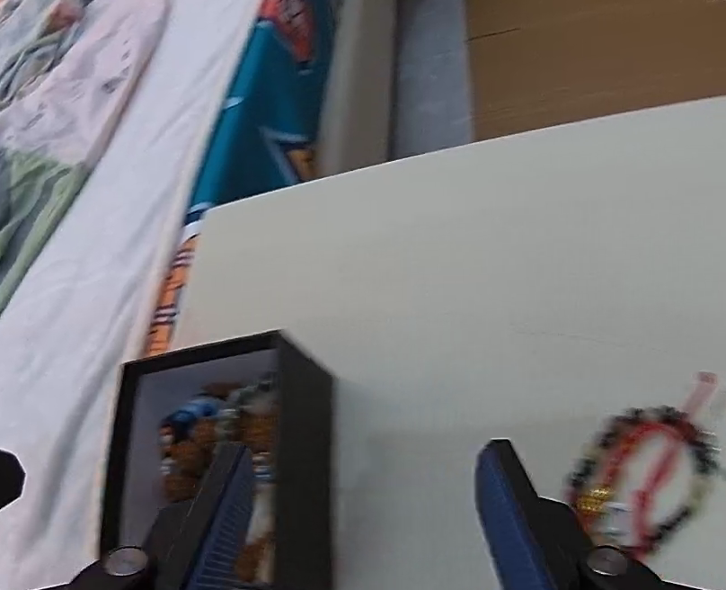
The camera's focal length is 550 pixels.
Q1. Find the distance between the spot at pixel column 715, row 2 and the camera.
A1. 0.865 meters

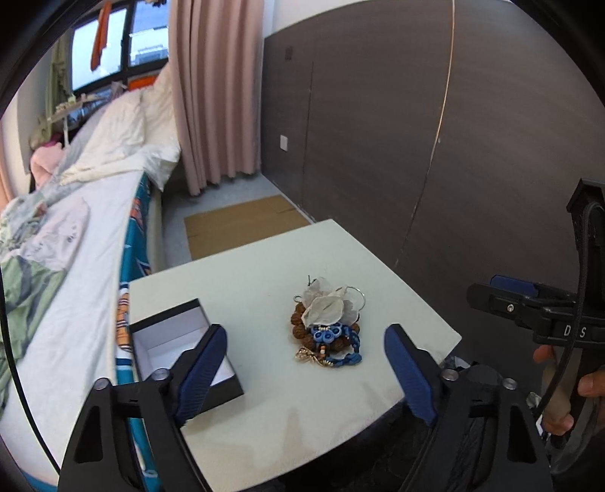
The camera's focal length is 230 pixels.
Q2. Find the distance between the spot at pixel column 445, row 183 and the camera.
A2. 0.567 meters

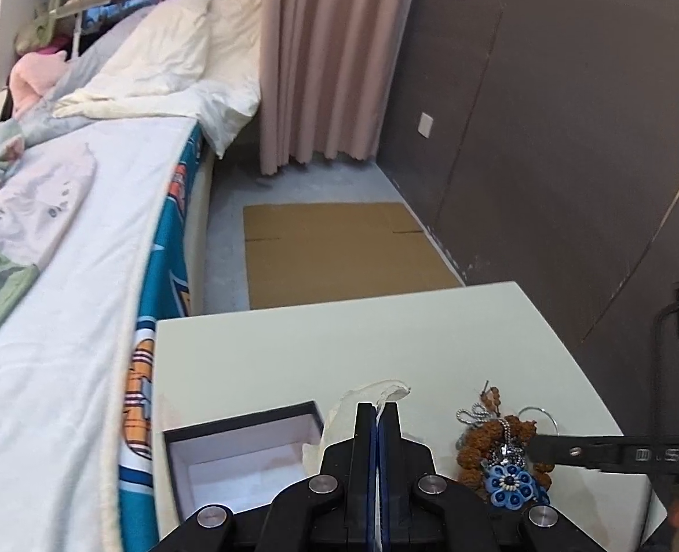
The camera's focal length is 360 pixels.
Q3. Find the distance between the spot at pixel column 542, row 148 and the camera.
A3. 0.776 meters

